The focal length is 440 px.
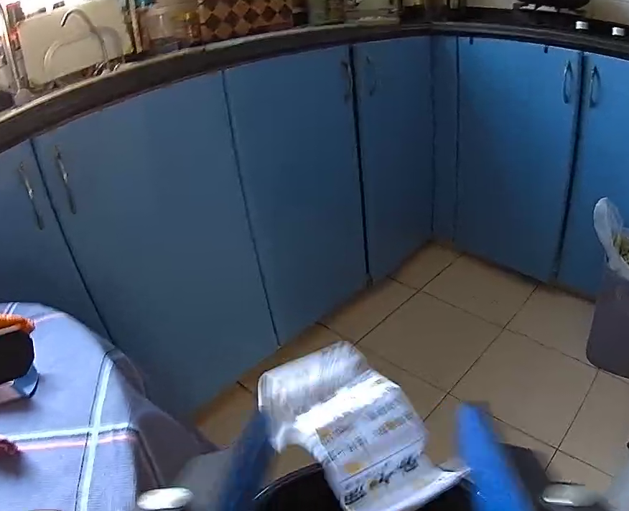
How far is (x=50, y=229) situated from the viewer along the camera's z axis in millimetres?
636

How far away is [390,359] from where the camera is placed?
3.615 ft

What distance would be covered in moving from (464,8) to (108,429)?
5.907ft

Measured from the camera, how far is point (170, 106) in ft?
2.388

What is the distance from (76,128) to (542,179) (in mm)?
1125

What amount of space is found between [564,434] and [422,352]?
0.425 meters

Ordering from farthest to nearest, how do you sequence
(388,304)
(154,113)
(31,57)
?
(388,304) → (31,57) → (154,113)

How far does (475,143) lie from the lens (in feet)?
4.006

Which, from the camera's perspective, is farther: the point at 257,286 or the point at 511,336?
the point at 511,336

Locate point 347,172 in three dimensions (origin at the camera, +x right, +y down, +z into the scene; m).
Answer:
(0.082, -0.211, 1.105)

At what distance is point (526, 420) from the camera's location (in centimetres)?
86.8

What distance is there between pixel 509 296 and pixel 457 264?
0.749ft

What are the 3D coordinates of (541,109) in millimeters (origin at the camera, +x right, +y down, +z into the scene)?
(587, -405, 1020)

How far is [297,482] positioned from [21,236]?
59.2cm

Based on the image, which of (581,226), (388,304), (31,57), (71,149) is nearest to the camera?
(71,149)

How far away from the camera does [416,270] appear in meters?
1.419

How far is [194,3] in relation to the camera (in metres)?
1.130

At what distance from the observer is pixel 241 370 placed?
3.463ft

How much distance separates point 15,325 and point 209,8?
1.196m

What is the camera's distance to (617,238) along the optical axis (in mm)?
862

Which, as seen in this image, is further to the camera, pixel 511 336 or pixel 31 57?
pixel 511 336

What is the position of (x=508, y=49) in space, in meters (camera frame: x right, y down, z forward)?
(0.496, -0.566, 1.010)

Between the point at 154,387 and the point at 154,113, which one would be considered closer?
the point at 154,113
